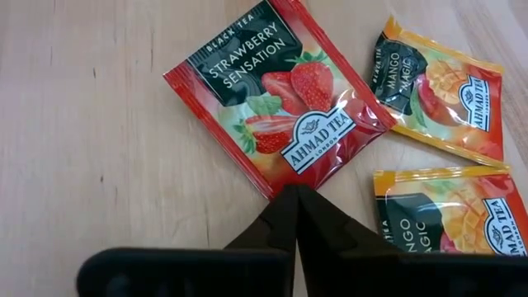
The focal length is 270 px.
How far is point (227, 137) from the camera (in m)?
0.106
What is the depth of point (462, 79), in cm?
13.4
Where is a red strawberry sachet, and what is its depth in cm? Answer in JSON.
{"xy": [277, 95], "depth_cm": 11.0}
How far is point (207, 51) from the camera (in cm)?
10.8
